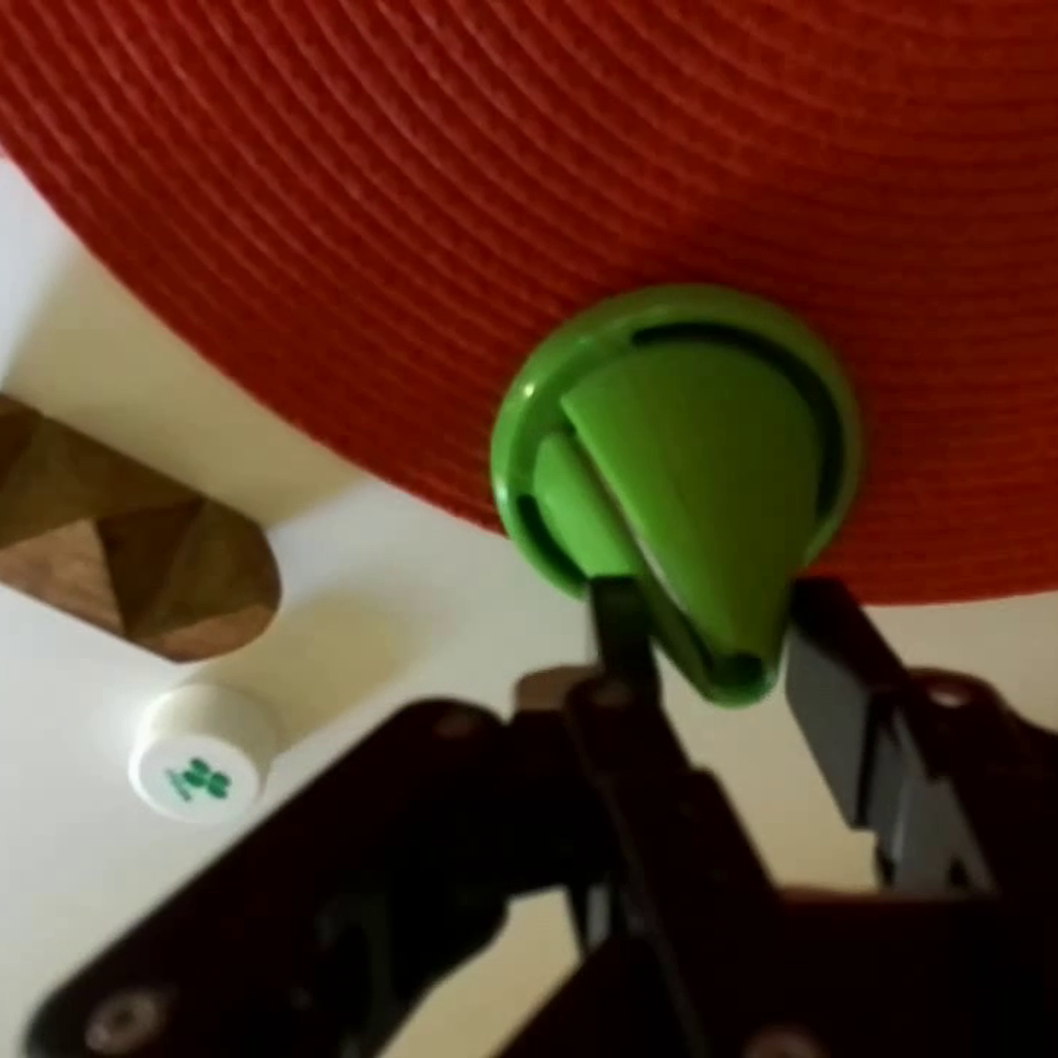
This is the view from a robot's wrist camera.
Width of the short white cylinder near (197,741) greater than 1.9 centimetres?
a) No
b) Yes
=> b)
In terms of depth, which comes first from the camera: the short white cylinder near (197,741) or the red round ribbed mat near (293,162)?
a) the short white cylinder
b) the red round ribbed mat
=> b)
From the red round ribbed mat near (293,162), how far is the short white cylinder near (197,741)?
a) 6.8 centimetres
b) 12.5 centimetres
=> b)
